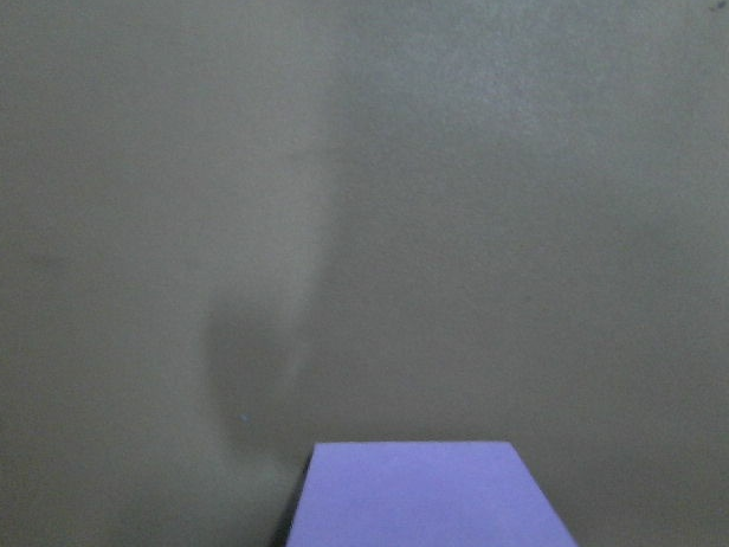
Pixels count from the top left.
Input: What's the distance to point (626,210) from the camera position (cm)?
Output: ~17.6 cm
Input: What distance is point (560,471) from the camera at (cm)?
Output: ~17.9 cm
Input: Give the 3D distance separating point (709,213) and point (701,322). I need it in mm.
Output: ~35 mm
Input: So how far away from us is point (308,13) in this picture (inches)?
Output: ~6.9 in
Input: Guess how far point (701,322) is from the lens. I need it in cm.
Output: ~17.6 cm
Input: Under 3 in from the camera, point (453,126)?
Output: no
